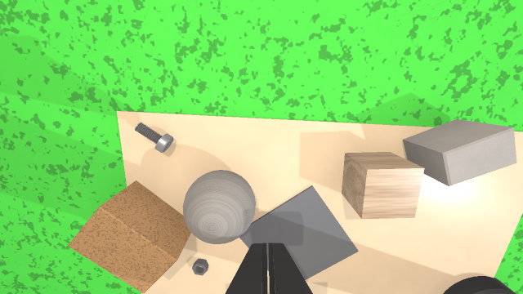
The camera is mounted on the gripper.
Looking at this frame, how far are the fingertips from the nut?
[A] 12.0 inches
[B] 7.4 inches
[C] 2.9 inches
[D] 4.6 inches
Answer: [B]
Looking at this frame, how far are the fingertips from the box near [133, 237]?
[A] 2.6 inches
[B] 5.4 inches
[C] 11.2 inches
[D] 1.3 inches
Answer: [B]
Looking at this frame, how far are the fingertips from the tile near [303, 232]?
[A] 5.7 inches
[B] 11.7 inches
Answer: [A]
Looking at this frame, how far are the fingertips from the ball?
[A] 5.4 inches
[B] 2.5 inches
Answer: [B]
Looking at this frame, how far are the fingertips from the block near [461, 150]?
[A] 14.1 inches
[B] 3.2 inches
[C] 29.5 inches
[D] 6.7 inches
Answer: [D]
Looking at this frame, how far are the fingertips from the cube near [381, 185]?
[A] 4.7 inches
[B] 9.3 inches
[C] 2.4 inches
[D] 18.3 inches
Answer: [A]
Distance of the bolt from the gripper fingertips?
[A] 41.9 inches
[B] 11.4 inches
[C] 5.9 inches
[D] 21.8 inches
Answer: [C]
